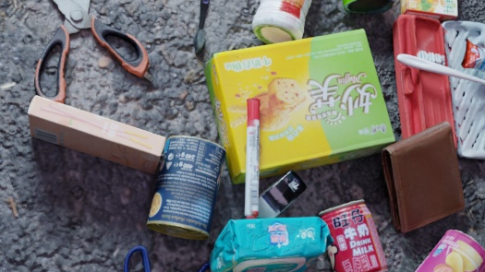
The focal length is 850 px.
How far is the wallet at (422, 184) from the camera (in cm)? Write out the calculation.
Edges: (414, 134), (431, 223)
True size across the line of sight ≈ 11.6 cm
Apparent size = √((431 − 414)² + (223 − 134)²) = 91 px
Distance from the camera = focal length × true size ÷ apparent size = 850 × 11.6 ÷ 91 = 108.4 cm
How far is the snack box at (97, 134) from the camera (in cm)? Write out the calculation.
Edges: (28, 114), (161, 155)
True size across the line of sight ≈ 16.5 cm
Apparent size = √((161 − 28)² + (155 − 114)²) = 139 px
Distance from the camera = focal length × true size ÷ apparent size = 850 × 16.5 ÷ 139 = 100.9 cm
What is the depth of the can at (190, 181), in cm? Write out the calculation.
Edges: (196, 137), (176, 236)
True size across the line of sight ≈ 12.2 cm
Apparent size = √((196 − 176)² + (236 − 137)²) = 101 px
Distance from the camera = focal length × true size ÷ apparent size = 850 × 12.2 ÷ 101 = 102.7 cm
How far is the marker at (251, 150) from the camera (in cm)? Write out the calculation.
Edges: (254, 97), (250, 218)
True size across the line of sight ≈ 14.3 cm
Apparent size = √((254 − 250)² + (218 − 97)²) = 121 px
Distance from the camera = focal length × true size ÷ apparent size = 850 × 14.3 ÷ 121 = 100.5 cm
